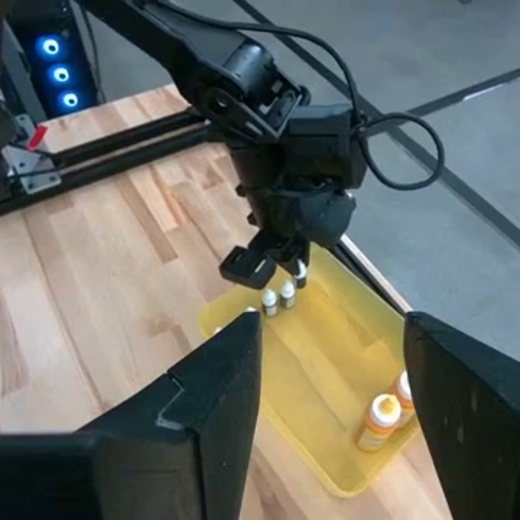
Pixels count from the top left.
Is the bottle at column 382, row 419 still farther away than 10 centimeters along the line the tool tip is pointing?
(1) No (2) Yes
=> (2) Yes
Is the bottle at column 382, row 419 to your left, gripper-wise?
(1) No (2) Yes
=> (1) No
